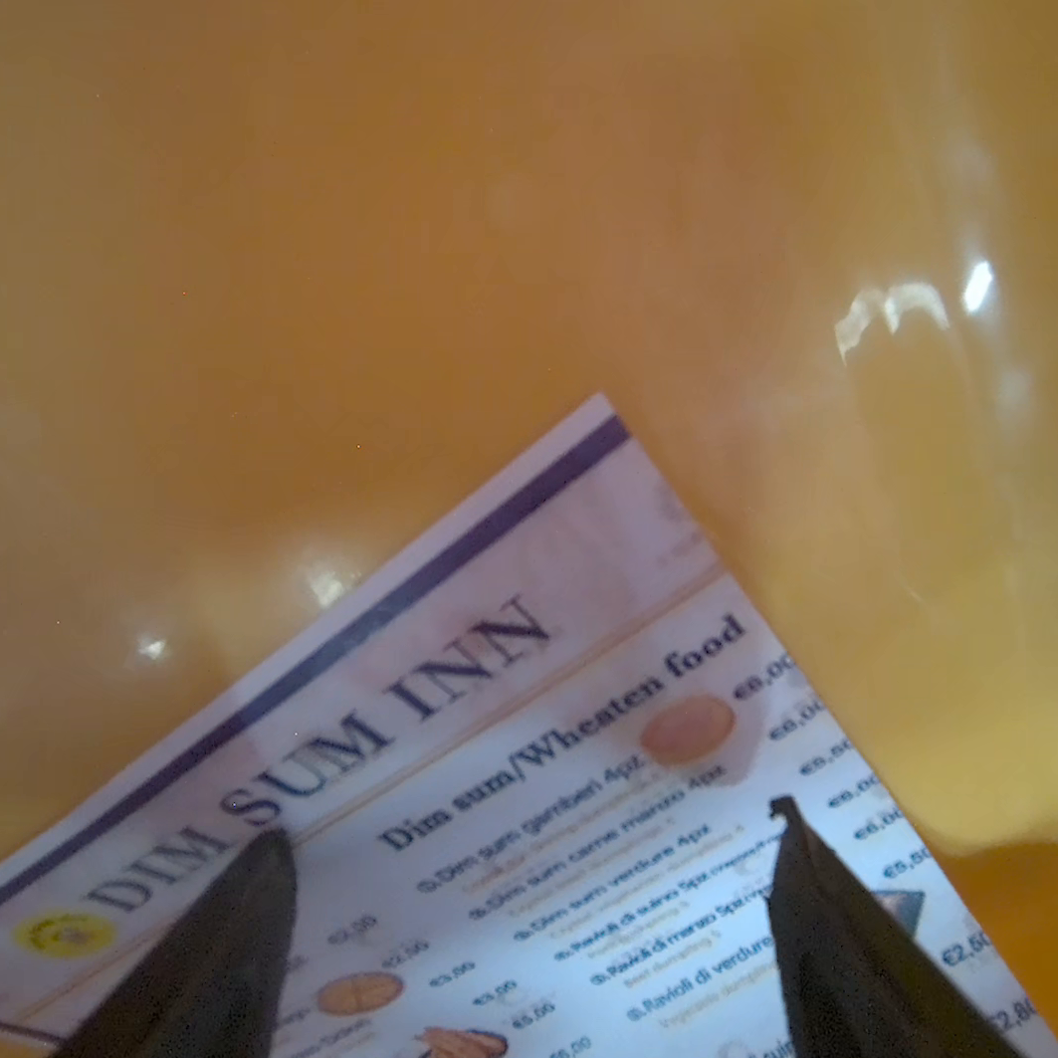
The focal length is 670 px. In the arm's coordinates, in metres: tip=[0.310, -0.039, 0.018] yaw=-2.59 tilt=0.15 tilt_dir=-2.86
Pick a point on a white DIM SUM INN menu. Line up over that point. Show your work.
White DIM SUM INN menu: pixel (519, 745)
Where the gripper would land: (529, 825)
Offset right in the image ≈ -0.002 m
Offset up in the image ≈ 0.016 m
Image right, in the arm's axes = (cos(yaw), sin(yaw)) = (cos(-2.59), sin(-2.59)) = (-0.852, -0.524)
Image up, in the arm's axes = (-sin(yaw), cos(yaw)) = (0.524, -0.852)
Move = offset right × image right + offset up × image up = -0.002 × (-0.852, -0.524) + 0.016 × (0.524, -0.852) = (0.010, -0.013) m
Target = tip + move = (0.310, -0.039) + (0.010, -0.013) = (0.320, -0.052) m
Length of the move = √(0.010² + (-0.013)²) = 0.016 m
Already lined up (within 0.02 m)? 0.016 < 0.02, so yes
